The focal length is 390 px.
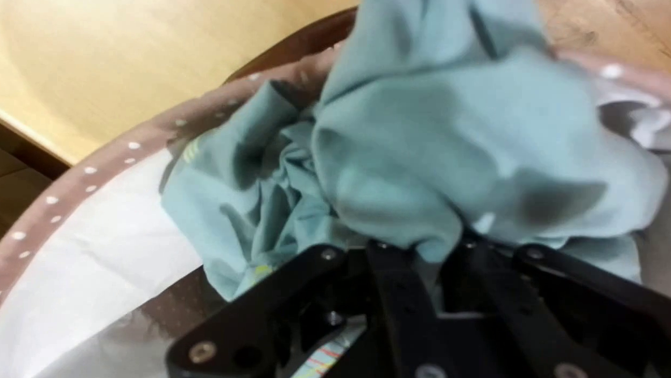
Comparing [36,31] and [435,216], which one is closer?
[435,216]

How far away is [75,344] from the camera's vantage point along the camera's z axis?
0.278 meters

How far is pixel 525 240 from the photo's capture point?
0.128 metres

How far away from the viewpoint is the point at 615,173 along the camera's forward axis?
0.126 m

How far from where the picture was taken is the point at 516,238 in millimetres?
129

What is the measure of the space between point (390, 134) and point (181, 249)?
20.7cm

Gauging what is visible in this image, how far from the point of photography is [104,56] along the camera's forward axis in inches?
21.84

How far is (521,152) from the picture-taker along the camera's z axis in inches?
4.87

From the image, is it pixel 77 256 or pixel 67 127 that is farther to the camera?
pixel 67 127

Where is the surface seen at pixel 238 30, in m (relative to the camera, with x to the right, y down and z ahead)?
(-0.135, -0.219, 0.548)

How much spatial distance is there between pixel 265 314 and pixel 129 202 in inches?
6.32

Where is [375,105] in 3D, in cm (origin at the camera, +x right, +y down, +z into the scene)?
(1.3, -2.6, 12.6)

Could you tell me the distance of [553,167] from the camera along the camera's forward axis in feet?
0.408

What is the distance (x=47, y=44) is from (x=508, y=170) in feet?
2.141

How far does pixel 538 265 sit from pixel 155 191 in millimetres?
193

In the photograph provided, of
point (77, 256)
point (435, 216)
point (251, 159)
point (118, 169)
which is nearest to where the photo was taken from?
point (435, 216)

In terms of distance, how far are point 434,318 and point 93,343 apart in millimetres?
342

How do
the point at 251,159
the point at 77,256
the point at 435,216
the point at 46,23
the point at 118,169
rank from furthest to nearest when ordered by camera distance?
the point at 46,23, the point at 77,256, the point at 118,169, the point at 251,159, the point at 435,216

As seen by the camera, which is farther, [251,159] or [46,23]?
[46,23]

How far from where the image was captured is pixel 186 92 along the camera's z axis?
57.2 cm

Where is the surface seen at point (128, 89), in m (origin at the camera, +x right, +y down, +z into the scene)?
(-0.300, -0.144, 0.571)

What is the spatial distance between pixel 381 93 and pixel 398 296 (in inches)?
2.52

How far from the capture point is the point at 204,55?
555 millimetres
